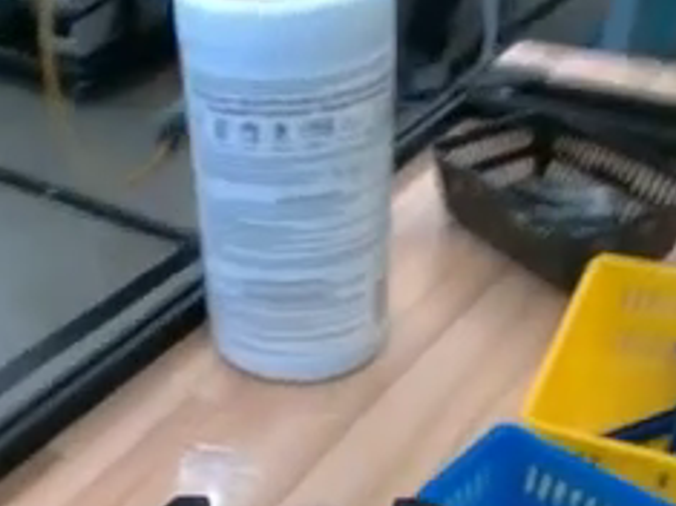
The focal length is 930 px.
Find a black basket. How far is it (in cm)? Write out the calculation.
Pixel: (516, 162)
Edges: (455, 133), (664, 255)
Span in pixels = √((664 − 455)² + (255 − 133)²) = 242 px
Actual span ≈ 16.8 cm
Distance from the camera = focal length × actual span / span in pixels = 930 × 16.8 / 242 = 64.6 cm
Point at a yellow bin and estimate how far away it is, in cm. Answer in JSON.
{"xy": [619, 375], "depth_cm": 51.1}
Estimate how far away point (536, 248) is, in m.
0.579
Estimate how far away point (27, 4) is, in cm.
298.0
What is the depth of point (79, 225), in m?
2.389
